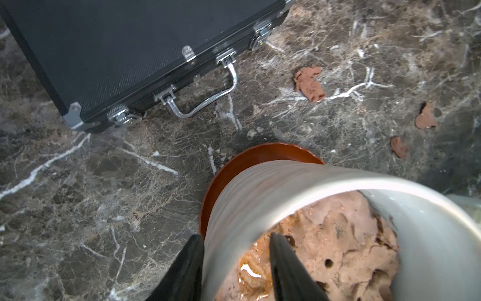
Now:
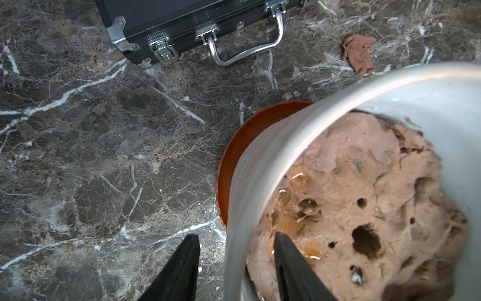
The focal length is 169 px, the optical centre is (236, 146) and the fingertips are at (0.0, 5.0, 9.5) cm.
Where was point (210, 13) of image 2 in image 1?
[165, 80]
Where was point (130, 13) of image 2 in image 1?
[84, 97]
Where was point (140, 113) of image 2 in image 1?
[112, 175]
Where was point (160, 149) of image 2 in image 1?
[137, 207]
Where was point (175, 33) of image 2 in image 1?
[134, 101]
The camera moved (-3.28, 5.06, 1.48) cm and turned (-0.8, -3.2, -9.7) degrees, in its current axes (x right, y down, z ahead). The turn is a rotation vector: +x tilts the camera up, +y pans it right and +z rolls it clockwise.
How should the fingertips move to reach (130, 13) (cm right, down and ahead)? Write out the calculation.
Same point in image 1: (84, 97)
Lens distortion: small, but non-square pixels can throw off triangulation
Depth ≈ 17.4 cm
Right of the camera ≈ -11.0 cm
Down from the camera ≈ -12.8 cm
From the fingertips = (right, down, depth) - fingertips = (-11.0, -12.8, 17.4) - (0.0, 5.0, 9.5) = (-11.0, -17.8, 7.9) cm
If I closed now, would that point be between the fingertips? no
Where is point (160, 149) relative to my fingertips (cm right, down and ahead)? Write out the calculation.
Same point in image 1: (137, 207)
Lens distortion: small, but non-square pixels can throw off triangulation
Depth ≈ 23.6 cm
Right of the camera = (x - centre x) × depth / focal length = (160 - 236) × 23.6 / 169 = -10.6 cm
Down from the camera = (y - centre y) × depth / focal length = (149 - 146) × 23.6 / 169 = 0.4 cm
From the fingertips = (right, down, depth) - fingertips = (-10.6, 0.4, 23.6) - (0.0, 5.0, 9.5) = (-10.6, -4.6, 14.1) cm
If I closed now, would that point be between the fingertips? no
